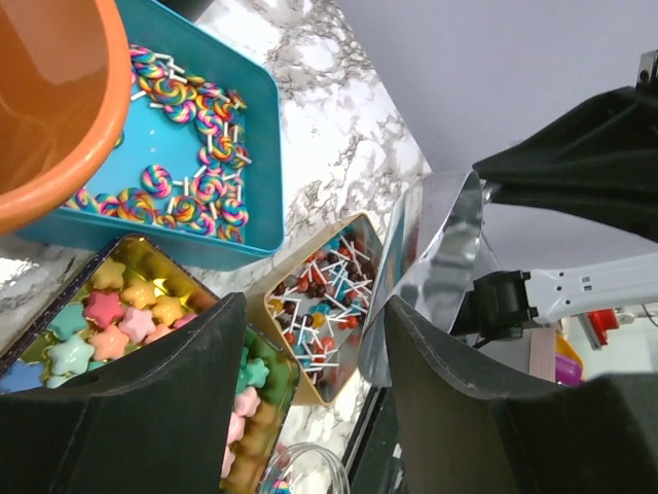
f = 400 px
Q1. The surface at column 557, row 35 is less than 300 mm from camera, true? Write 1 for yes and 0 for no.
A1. 0

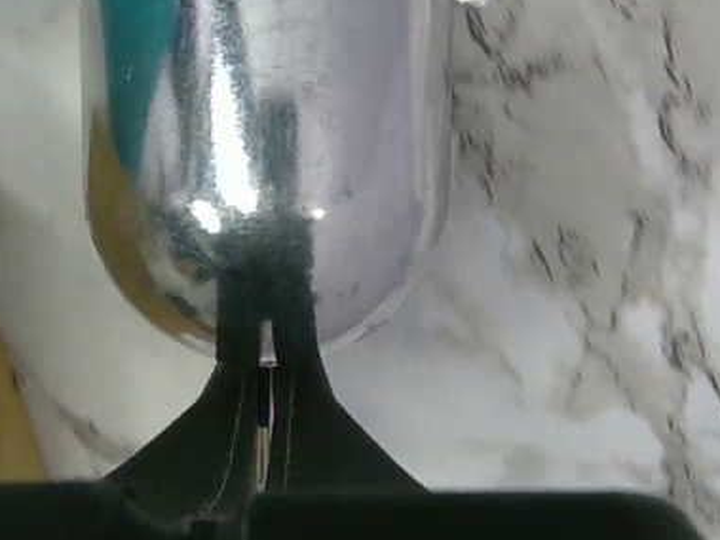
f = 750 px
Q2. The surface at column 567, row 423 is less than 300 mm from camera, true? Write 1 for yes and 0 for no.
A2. 1

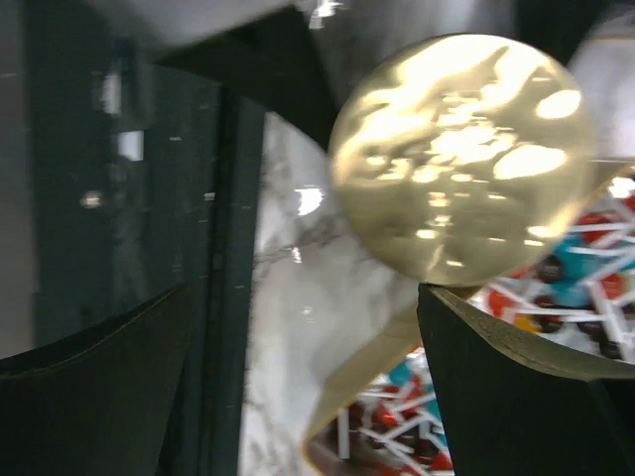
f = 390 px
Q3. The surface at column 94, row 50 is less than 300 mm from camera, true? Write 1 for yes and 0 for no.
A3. 1

